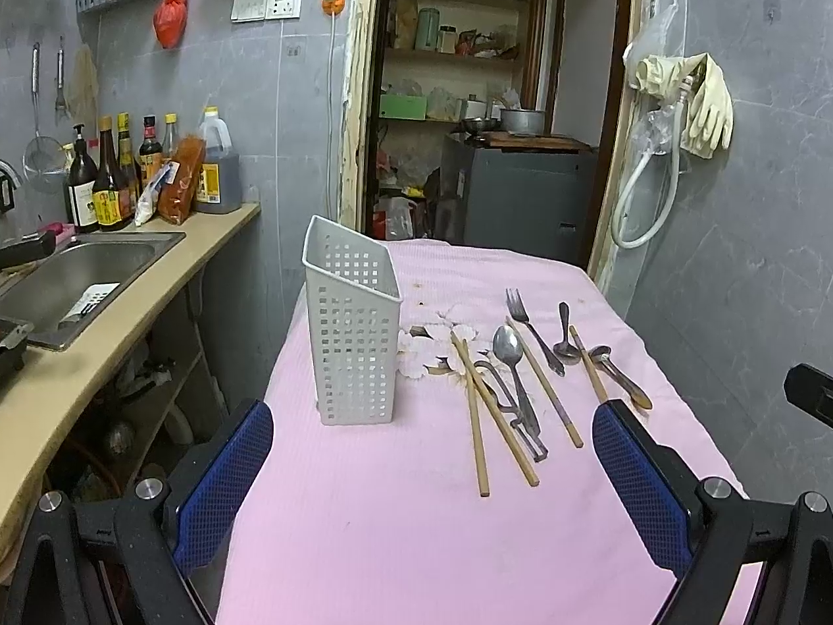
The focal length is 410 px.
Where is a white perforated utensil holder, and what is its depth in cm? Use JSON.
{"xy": [357, 367], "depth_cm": 33.4}
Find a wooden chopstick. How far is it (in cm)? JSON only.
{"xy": [595, 379], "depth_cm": 44.9}
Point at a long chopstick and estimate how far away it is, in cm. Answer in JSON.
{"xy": [572, 433], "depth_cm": 37.2}
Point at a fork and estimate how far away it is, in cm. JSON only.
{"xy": [514, 301], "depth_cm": 60.3}
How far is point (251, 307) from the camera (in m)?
1.056
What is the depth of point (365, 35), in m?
0.794
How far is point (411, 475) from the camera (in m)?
0.319
